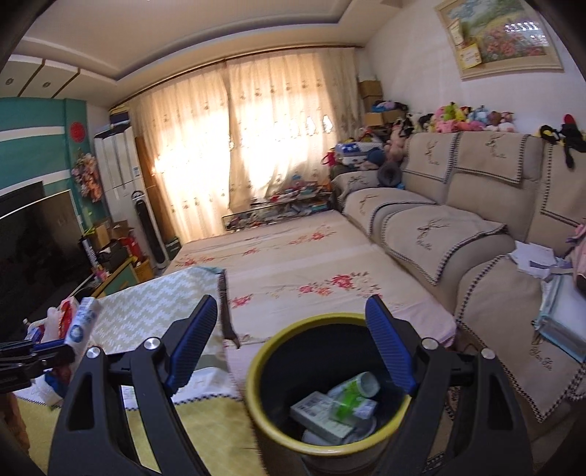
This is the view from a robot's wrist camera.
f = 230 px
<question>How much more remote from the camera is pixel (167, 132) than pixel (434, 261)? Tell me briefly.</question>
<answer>4.8 ft.</answer>
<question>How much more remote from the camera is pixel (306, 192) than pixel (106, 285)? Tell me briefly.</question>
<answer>3.7 ft.</answer>
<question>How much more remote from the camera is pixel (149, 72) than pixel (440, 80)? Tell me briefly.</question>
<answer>1.5 ft.</answer>
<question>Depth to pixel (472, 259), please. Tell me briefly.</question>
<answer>Somewhere near 2.3 ft.</answer>
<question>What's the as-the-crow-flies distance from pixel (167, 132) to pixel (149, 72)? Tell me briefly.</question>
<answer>~2.8 ft</answer>
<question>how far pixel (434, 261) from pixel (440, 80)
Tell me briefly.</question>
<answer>It comes to 5.4 ft.</answer>
